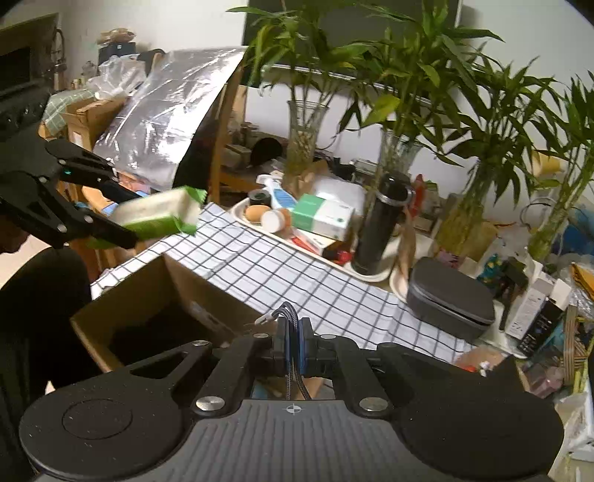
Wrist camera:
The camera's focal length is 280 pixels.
- Okay, the point at x=274, y=356 versus the point at x=402, y=269: which one's closer to the camera? Answer in a sentence.
- That's the point at x=274, y=356.
- Looking at this photo, is the point at x=406, y=65 or the point at x=222, y=48 farther from where the picture was taken? Answer in a sentence.
- I think the point at x=222, y=48.
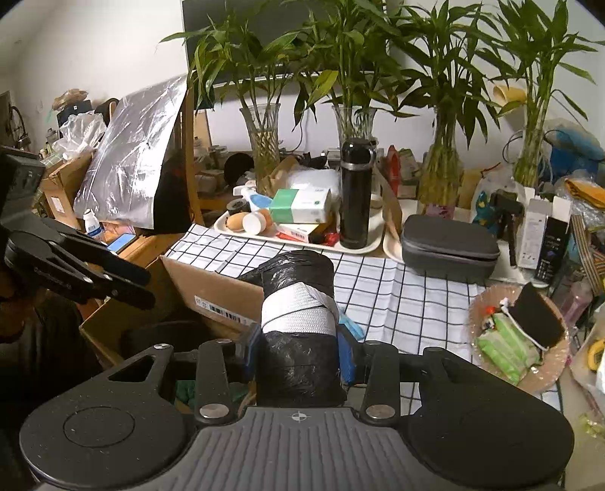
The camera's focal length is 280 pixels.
- Okay, the point at x=404, y=308 versus the point at x=202, y=301: which one's closer to the camera? Answer in a sentence.
- That's the point at x=202, y=301.
- Looking at this photo, is the point at x=314, y=332 or the point at x=422, y=57 farther from where the picture was taken? Answer in a sentence.
- I think the point at x=422, y=57.
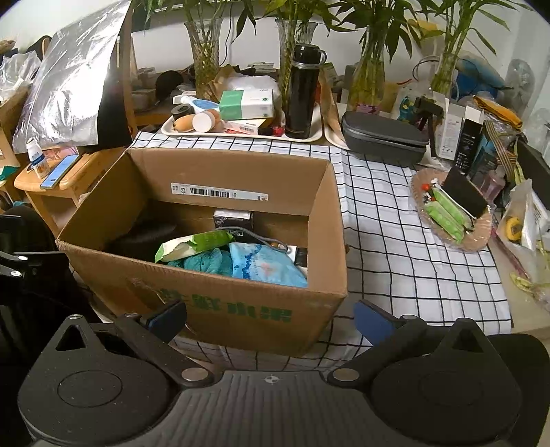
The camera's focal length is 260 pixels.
- Okay, the point at x=302, y=150 versus the point at x=147, y=124: which one's closer to the camera? Answer in a sentence.
- That's the point at x=302, y=150.
- Looking at this photo, is the point at x=108, y=268 or the point at x=92, y=345 farther from where the picture was taken? Answer in a sentence.
- I think the point at x=108, y=268.
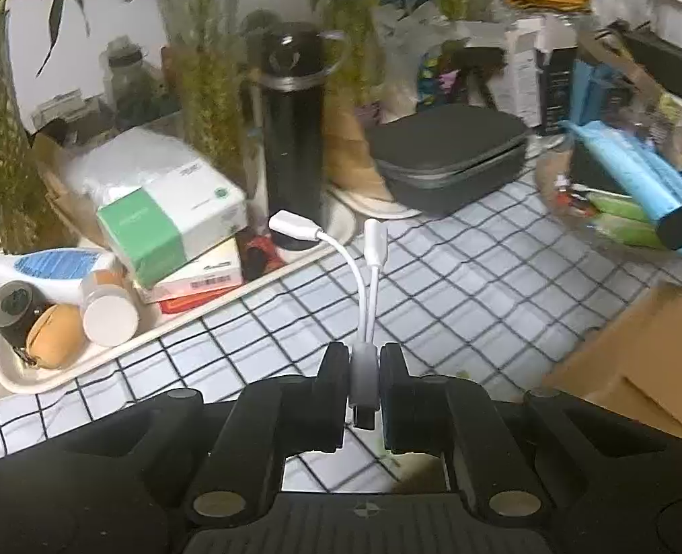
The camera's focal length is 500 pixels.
- Okay, the point at x=510, y=303 versus the point at x=238, y=113: which one's closer to the camera? Answer in a sentence.
- That's the point at x=510, y=303.
- Looking at this photo, is the point at x=657, y=200 or the point at x=51, y=163 farther from where the picture was taken? Answer in a sentence.
- I think the point at x=51, y=163.
